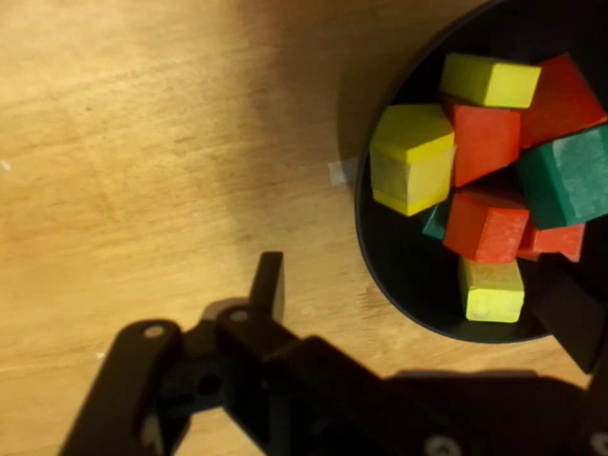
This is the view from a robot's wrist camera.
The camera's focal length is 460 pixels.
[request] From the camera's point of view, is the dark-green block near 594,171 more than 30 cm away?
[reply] no
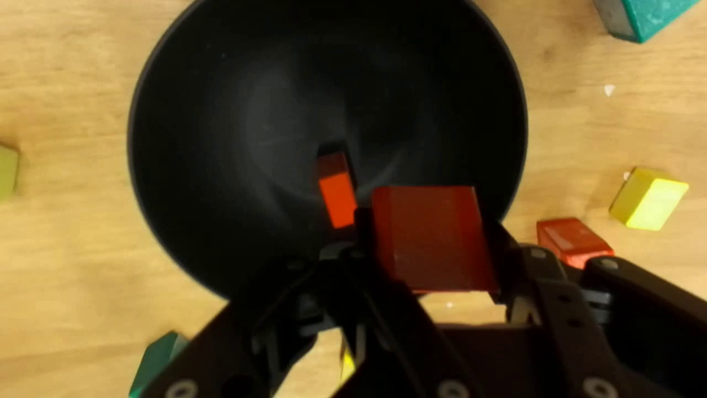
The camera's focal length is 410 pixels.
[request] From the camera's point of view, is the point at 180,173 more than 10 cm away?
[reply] yes
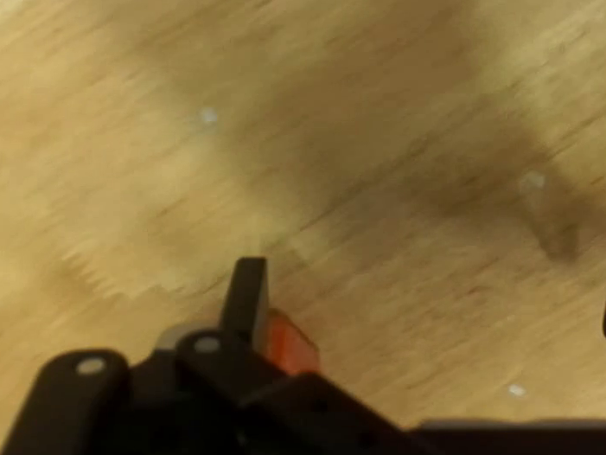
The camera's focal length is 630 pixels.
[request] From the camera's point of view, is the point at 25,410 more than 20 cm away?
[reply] no
